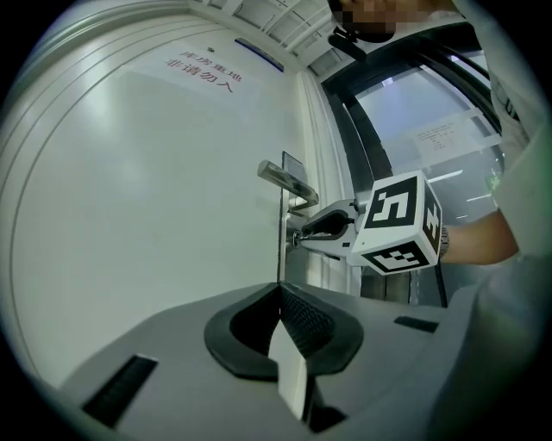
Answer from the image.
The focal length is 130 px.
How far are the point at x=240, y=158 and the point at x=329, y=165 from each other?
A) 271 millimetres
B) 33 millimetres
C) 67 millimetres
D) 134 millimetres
A)
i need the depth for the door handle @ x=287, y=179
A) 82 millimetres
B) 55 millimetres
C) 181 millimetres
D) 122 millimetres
C)
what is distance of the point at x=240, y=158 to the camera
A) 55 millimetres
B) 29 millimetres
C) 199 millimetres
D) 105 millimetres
C)
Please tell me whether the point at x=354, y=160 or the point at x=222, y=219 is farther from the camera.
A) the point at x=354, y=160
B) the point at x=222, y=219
A)
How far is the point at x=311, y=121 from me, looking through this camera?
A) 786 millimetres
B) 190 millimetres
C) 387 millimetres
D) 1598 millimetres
C)
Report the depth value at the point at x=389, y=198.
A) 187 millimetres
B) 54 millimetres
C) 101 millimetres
C)
